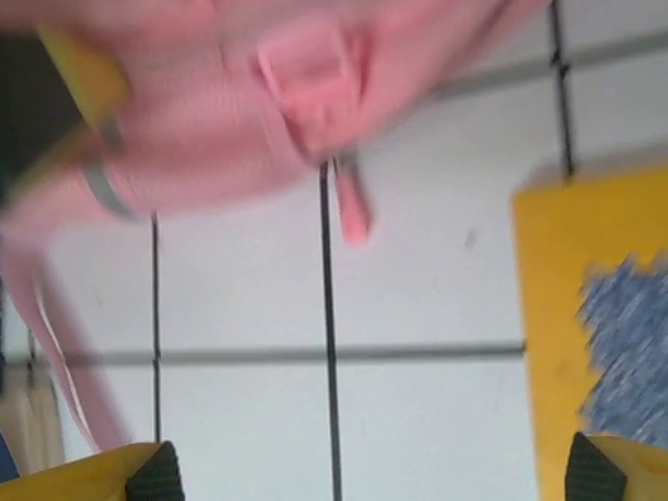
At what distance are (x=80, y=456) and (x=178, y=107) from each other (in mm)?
196

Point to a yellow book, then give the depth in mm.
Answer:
(555,334), 186 mm

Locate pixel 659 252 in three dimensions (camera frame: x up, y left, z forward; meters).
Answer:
(0.000, -0.097, 0.172)

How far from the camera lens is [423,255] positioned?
22.8 cm

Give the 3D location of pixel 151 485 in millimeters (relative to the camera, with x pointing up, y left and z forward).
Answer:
(-33, 26, 84)

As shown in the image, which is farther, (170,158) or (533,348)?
(170,158)

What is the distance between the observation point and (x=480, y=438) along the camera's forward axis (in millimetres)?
211

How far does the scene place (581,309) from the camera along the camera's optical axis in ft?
0.60

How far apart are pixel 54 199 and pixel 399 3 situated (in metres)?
0.17

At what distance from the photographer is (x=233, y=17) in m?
0.23

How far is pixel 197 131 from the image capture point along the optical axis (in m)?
0.24

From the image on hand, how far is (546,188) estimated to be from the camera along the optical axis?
0.19m

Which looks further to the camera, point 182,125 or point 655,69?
point 182,125

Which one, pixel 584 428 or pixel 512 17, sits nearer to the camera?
pixel 584 428

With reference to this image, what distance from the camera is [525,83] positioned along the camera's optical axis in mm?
213

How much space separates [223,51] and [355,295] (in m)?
0.11

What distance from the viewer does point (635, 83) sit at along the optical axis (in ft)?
0.64

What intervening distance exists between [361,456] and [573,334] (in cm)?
9.9
